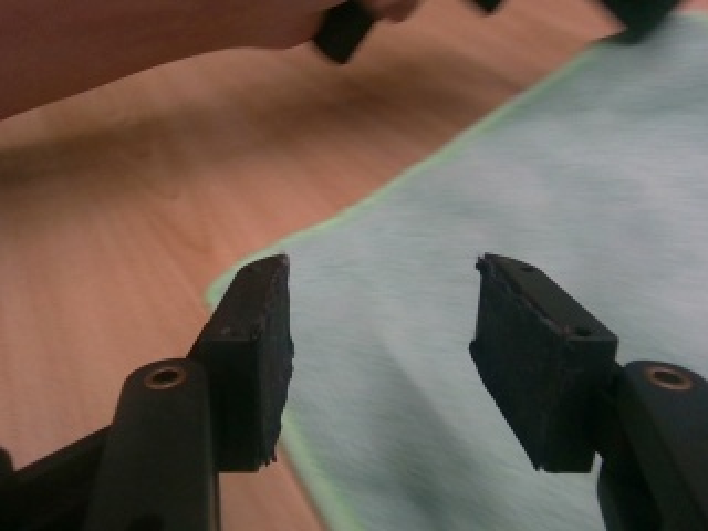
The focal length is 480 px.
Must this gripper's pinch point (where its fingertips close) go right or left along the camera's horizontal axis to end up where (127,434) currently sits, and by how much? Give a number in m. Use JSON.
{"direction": "left", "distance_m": 0.033}

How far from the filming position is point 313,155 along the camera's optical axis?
8.93 inches

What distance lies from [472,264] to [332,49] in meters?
0.118

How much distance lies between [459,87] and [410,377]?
0.556 feet

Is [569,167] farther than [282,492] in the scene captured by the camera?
Yes

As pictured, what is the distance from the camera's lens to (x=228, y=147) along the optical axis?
236 millimetres

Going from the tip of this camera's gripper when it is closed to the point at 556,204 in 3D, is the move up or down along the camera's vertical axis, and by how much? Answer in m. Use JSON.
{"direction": "up", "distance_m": 0.031}

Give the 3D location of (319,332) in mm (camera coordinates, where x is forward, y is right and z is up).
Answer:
(165, -12, -23)

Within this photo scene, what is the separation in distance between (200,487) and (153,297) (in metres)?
0.146

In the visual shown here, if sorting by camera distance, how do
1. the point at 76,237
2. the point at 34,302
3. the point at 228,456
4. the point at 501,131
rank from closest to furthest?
the point at 228,456 < the point at 34,302 < the point at 76,237 < the point at 501,131

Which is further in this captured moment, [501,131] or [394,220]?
[501,131]

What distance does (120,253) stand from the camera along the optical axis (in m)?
0.196

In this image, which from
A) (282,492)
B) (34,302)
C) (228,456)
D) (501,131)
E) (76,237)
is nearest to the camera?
(228,456)

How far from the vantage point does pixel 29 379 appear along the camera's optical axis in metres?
0.161

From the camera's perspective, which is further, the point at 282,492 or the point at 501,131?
the point at 501,131

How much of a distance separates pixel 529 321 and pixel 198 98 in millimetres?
246

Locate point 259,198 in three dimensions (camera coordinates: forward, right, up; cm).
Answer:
(21.1, -4.1, 3.0)

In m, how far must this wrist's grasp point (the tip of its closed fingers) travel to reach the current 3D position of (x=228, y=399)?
0.051

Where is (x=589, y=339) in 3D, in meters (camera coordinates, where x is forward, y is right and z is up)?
(0.069, 0.034, -0.011)

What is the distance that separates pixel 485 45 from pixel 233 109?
15.0 centimetres

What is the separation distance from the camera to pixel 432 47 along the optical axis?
0.284m

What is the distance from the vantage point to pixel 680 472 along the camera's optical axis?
0.165 feet

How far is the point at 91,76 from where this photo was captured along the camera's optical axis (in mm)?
204

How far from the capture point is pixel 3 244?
0.204 meters

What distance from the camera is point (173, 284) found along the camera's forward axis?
183mm

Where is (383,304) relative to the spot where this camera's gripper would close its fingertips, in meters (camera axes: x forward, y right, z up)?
(0.058, 0.004, -0.007)

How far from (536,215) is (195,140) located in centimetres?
16.6
